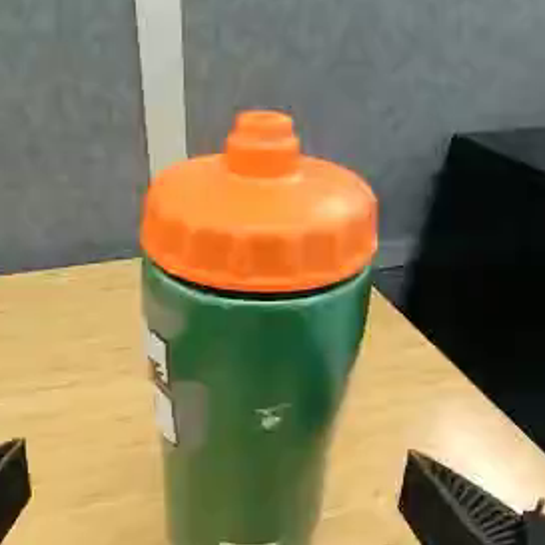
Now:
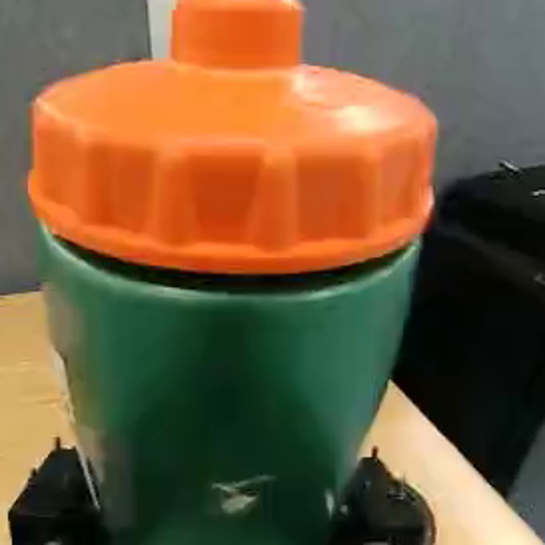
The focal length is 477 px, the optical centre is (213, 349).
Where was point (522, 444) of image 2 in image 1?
out of view
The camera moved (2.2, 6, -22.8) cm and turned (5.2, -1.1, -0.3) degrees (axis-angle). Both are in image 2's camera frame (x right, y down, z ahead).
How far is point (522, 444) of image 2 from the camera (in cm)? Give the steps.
Same point in image 1: out of view, so can't triangulate
Estimated depth ≈ 56.0 cm
